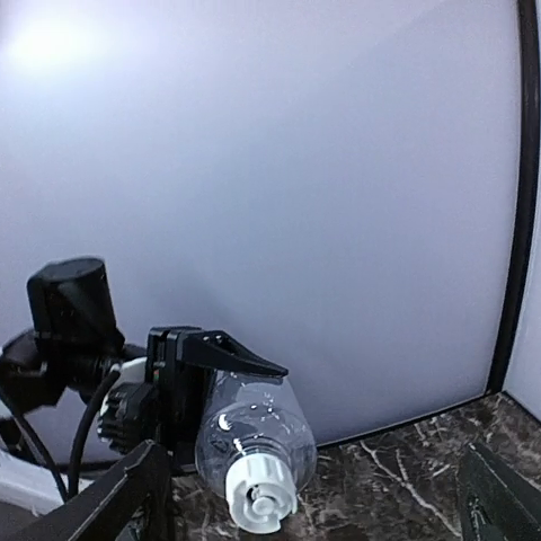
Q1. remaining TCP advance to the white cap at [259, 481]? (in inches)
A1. 1.2 inches

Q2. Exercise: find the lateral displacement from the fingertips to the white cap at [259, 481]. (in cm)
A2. 2.2 centimetres left

